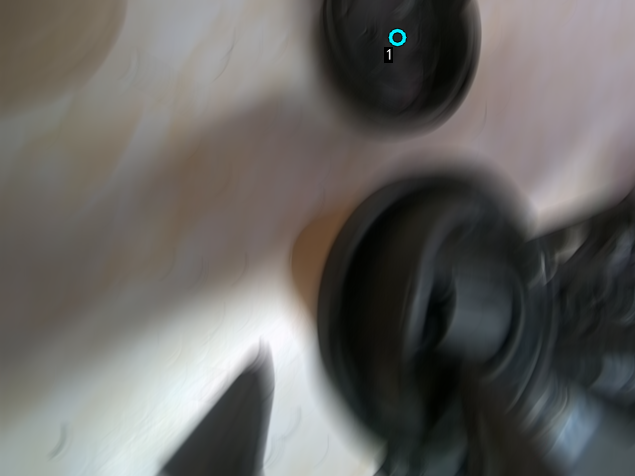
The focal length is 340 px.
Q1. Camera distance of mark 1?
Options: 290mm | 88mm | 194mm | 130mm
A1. 194mm

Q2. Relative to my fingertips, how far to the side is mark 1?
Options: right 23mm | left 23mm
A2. right 23mm

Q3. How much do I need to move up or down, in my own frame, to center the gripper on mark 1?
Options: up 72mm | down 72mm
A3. up 72mm

